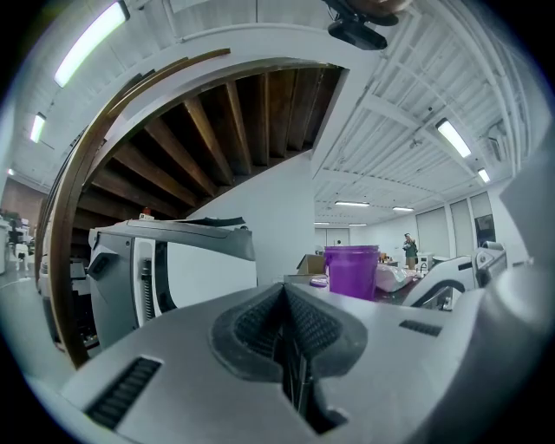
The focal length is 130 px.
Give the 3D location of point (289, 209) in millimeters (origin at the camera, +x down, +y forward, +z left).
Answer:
(-160, 1762, -124)

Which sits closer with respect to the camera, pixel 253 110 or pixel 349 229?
pixel 253 110

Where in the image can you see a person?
(410,249)

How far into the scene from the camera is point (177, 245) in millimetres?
296

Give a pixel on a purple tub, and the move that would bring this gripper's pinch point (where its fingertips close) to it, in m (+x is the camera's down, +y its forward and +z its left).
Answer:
(352, 270), offset (0.070, 0.179, -0.171)

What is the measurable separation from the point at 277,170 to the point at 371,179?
2425mm

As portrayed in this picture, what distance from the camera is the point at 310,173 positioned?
1.878 metres

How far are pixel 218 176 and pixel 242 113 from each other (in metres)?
0.750

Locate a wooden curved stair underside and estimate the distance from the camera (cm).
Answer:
(217,120), 82.1 cm

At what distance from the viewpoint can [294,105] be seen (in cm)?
108.4

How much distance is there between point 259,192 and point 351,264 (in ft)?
5.128

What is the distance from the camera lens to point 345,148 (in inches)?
75.45

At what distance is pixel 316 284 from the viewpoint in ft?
1.573

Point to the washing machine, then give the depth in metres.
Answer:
(164, 269), 0.268 metres

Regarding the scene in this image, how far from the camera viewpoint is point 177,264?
286 mm

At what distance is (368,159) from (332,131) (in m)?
1.300

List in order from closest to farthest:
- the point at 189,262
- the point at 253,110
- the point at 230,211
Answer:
the point at 189,262 < the point at 253,110 < the point at 230,211

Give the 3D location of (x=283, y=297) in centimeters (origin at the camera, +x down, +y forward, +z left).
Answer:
(6.5, 10.1, -0.3)

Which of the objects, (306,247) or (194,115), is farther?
(306,247)

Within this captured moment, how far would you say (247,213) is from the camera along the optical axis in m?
1.655

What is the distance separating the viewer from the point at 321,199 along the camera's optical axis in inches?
161.43
